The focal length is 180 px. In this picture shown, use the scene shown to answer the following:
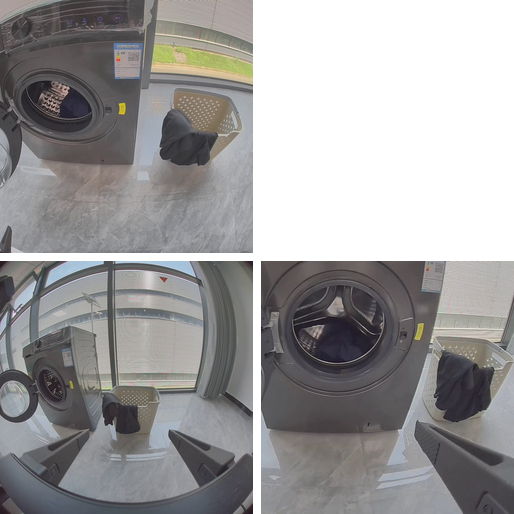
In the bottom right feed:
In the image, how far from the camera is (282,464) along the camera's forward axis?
1.923ft

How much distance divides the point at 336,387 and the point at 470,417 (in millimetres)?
750

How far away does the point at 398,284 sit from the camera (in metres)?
0.43

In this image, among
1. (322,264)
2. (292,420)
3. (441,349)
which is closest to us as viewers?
(322,264)

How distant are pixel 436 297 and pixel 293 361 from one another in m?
0.47

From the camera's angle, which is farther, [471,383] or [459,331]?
[459,331]

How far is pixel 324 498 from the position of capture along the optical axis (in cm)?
55.0

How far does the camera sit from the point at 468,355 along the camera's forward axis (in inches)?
39.90

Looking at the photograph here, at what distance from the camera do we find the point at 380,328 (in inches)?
21.09

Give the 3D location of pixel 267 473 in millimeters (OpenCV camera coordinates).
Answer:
(-397, 344, 537)

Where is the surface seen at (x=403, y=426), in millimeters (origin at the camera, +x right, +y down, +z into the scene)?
(79, 182, 878)

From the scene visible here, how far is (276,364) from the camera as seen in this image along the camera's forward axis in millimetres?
477

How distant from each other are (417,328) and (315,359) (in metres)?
0.35

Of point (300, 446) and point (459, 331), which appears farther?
point (459, 331)

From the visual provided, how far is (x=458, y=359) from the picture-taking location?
702 mm

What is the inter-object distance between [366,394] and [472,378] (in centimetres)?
42.1

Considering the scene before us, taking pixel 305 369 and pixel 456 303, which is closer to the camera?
pixel 305 369

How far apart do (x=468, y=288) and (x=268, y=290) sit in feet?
5.29

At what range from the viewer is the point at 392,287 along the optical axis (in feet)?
1.42

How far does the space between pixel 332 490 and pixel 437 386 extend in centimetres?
55.4

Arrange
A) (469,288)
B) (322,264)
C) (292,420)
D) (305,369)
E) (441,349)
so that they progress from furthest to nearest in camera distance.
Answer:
(469,288) > (441,349) > (292,420) > (305,369) > (322,264)

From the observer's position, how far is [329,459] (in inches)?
26.14

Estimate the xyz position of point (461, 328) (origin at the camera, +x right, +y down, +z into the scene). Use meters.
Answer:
(0.742, -0.525, 1.686)
